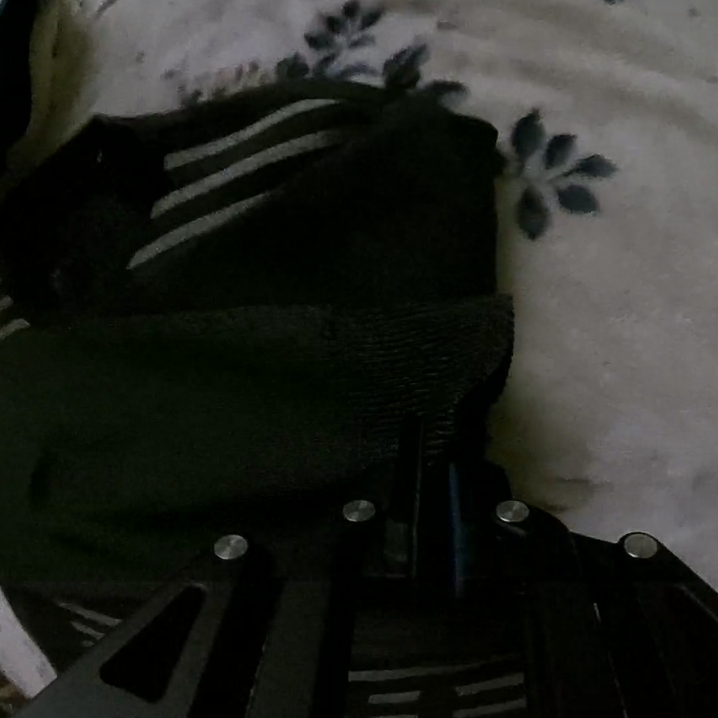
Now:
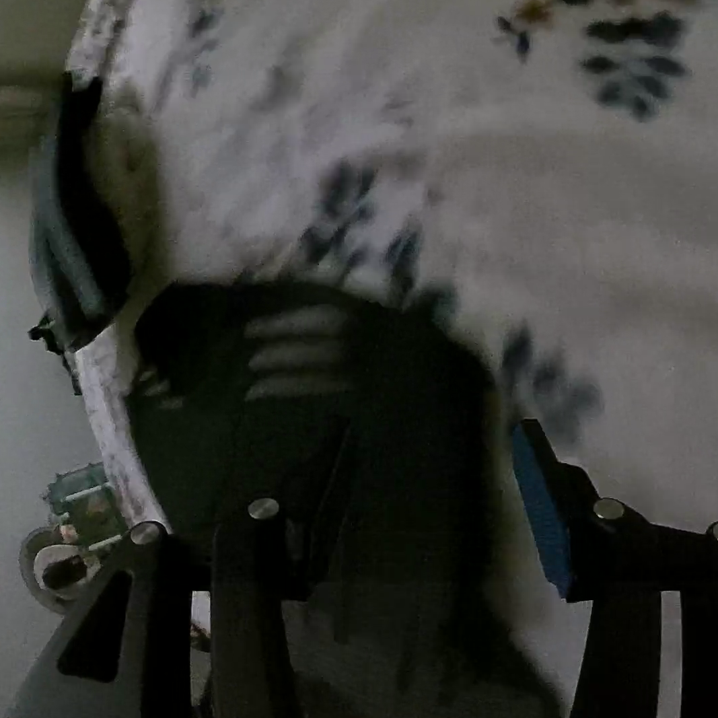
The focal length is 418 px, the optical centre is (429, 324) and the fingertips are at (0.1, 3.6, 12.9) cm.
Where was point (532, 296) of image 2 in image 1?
[538, 92]
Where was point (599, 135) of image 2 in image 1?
[583, 7]
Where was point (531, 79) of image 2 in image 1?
out of view
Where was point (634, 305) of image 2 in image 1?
[621, 102]
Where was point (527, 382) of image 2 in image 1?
[538, 161]
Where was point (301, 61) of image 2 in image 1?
out of view
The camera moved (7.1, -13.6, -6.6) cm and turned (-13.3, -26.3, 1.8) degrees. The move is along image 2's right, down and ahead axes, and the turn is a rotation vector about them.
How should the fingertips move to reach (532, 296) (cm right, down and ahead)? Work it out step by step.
Match in image 1: (538, 92)
Lens distortion: too large to triangulate
Depth ≈ 17.0 cm
Right of the camera = (x - centre x) · depth / focal length = (532 - 429) · 17.0 / 418 = 4.2 cm
Down from the camera = (y - centre y) · depth / focal length = (296 - 324) · 17.0 / 418 = -1.1 cm
Offset = (right, down, depth) - fingertips = (4.2, -1.1, 17.0) - (0.1, 3.6, 12.9) = (4.1, -4.7, 4.1) cm
Is that point where the fingertips would close? no
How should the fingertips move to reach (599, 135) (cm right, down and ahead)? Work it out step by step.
Match in image 1: (583, 7)
Lens distortion: too large to triangulate
Depth ≈ 13.8 cm
Right of the camera ≈ 6.5 cm
Down from the camera ≈ -7.2 cm
Offset = (right, down, depth) - fingertips = (6.5, -7.2, 13.8) - (0.1, 3.6, 12.9) = (6.4, -10.8, 0.9) cm
Is that point where the fingertips would close? no
